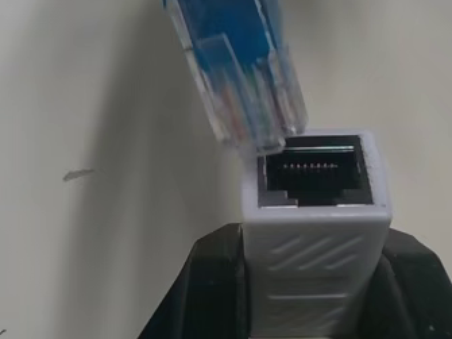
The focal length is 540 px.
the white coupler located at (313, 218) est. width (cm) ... 2
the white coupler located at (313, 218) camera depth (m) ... 0.07
